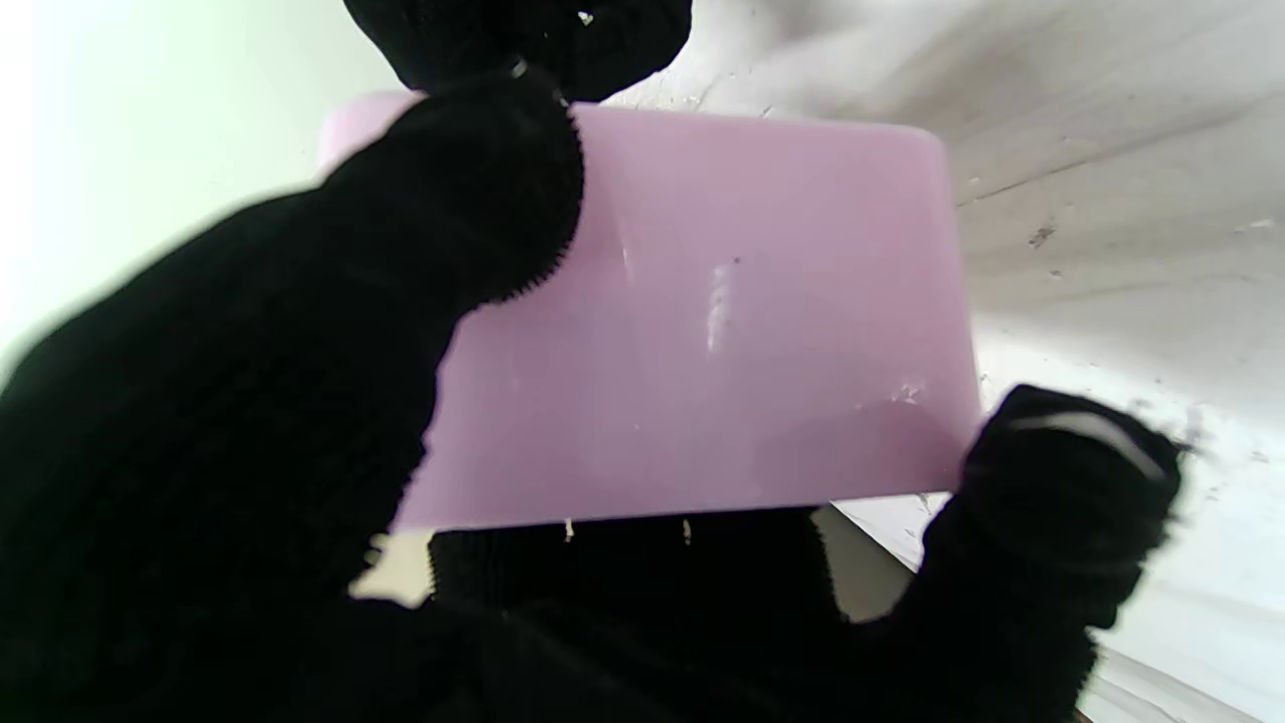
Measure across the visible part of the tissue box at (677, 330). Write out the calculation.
Physical size ≈ 7.0 cm
Edge pixels: (662, 112), (691, 512)
Apparent size = √((691 - 662)² + (512 - 112)²) = 401 px
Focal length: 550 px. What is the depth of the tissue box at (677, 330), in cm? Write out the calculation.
Distance = focal length · physical size / apparent size = 550 · 7.0 / 401 = 9.6 cm
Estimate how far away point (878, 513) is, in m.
0.414
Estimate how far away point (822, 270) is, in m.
0.099
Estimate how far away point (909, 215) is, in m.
0.105
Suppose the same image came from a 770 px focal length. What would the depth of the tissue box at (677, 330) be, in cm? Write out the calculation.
Distance = focal length · physical size / apparent size = 770 · 7.0 / 401 = 13.4 cm
